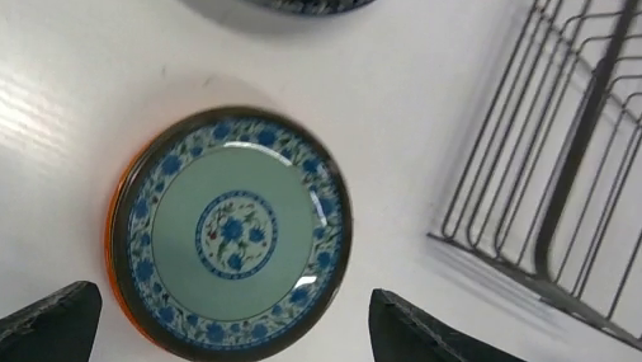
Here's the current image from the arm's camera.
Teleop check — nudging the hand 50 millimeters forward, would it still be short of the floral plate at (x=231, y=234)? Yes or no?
yes
